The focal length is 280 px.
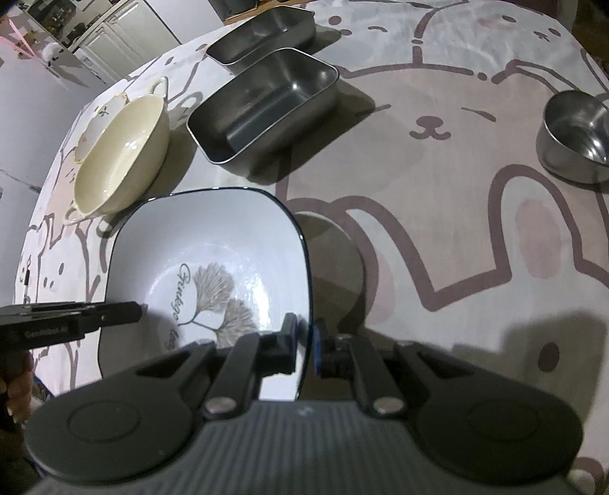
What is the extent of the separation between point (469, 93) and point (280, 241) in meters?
0.232

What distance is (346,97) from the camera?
9.60 inches

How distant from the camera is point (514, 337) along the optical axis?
146 mm

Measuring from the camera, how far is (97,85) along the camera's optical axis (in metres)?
0.818

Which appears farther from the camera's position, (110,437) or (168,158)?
(168,158)

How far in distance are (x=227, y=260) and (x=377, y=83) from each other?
223mm

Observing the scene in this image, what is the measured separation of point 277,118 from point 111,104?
38.3 cm

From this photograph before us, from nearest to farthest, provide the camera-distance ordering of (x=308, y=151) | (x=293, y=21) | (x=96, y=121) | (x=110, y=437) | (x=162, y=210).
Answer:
1. (x=110, y=437)
2. (x=162, y=210)
3. (x=308, y=151)
4. (x=293, y=21)
5. (x=96, y=121)

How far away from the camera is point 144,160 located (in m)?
0.249

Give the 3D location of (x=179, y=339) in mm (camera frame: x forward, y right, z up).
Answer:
(192, -95, -60)

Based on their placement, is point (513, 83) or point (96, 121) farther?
point (96, 121)

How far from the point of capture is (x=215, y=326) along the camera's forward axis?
187 mm

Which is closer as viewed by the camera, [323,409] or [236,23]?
[323,409]

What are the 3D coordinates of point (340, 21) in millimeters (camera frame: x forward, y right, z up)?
(291, 49, 334)

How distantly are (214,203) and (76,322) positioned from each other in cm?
12.8

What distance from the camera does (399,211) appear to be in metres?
0.197

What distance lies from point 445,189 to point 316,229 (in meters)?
0.104

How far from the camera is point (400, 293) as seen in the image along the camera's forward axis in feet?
0.593

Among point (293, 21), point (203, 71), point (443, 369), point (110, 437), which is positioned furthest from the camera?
point (203, 71)

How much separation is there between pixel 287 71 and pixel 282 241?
21.1 centimetres

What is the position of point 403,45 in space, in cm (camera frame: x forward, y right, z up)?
(24.5, 11.4, 24.9)

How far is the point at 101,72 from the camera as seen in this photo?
173.3 centimetres

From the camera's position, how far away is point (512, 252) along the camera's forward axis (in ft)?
0.528
